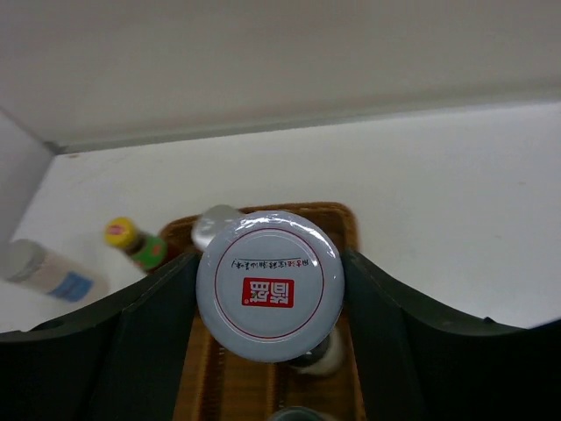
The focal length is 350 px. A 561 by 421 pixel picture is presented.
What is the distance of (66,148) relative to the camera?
81.3 cm

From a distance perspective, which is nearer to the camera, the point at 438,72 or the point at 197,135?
the point at 438,72

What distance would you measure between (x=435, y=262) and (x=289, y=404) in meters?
0.252

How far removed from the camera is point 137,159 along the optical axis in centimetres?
70.6

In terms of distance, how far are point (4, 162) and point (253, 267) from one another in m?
0.865

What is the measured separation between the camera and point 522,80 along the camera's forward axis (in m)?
0.513

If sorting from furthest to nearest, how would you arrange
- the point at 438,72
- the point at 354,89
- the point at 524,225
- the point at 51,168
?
the point at 51,168 > the point at 354,89 > the point at 438,72 > the point at 524,225

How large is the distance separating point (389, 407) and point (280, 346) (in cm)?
5.4

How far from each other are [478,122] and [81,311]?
1.942 ft

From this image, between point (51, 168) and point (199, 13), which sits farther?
point (51, 168)

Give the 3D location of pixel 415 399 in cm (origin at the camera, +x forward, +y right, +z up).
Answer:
(6.9, 2.7, -3.7)

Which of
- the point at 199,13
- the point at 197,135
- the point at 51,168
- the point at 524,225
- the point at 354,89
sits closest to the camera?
the point at 524,225

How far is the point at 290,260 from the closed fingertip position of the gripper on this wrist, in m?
0.014

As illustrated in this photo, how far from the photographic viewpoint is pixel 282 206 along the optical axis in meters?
0.478

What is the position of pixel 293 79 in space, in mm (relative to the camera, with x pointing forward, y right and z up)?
(567, 18, 221)

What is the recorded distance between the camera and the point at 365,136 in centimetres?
57.5

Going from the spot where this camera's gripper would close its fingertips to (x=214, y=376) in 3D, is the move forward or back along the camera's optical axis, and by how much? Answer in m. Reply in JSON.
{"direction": "forward", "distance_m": 0.274}

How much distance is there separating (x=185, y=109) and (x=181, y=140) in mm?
66

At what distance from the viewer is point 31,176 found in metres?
0.802

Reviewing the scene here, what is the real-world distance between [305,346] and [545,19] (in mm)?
531

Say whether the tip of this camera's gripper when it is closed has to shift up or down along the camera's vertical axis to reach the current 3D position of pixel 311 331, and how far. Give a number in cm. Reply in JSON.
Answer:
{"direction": "down", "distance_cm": 2.6}

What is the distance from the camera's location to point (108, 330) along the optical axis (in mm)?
72

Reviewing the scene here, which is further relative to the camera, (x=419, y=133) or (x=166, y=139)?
(x=166, y=139)

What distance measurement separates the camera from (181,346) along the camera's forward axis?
12.2 cm

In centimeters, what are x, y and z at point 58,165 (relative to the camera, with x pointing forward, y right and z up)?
(77.3, -50.7, 10.9)

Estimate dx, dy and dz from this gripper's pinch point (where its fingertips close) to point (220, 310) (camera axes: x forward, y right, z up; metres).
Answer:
(-0.012, -0.019, -0.019)

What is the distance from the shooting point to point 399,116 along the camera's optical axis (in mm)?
576
